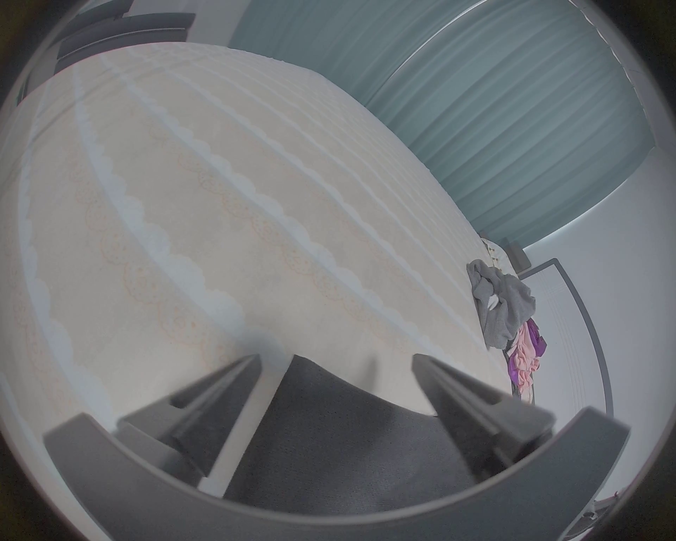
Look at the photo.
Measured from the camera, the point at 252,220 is 11.8 cm away.
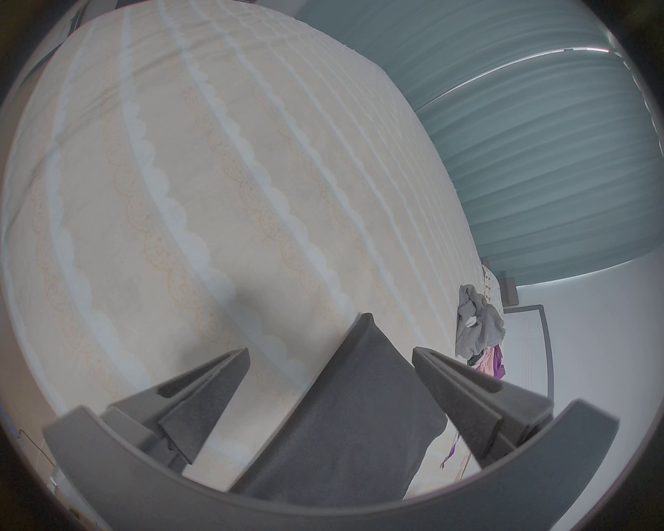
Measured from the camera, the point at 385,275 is 22.3 cm away.
